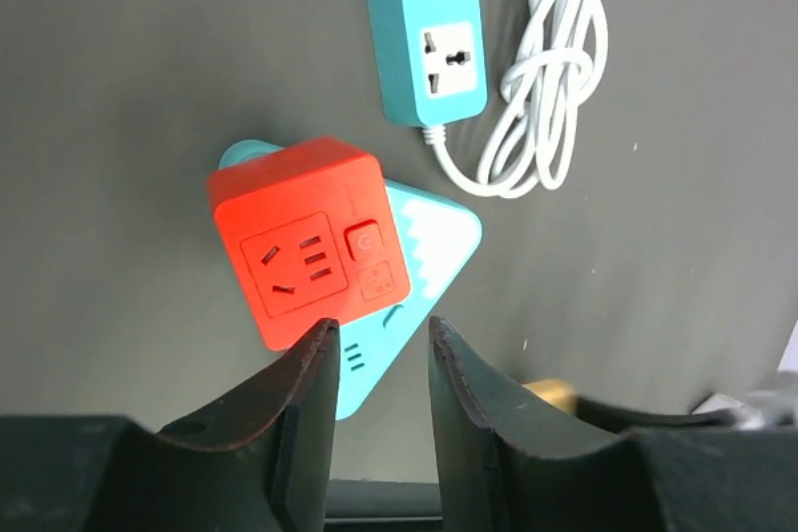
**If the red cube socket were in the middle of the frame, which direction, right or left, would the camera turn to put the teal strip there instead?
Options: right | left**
right

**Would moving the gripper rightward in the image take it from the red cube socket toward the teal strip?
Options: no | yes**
yes

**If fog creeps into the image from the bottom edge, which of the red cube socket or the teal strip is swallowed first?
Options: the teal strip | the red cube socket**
the red cube socket

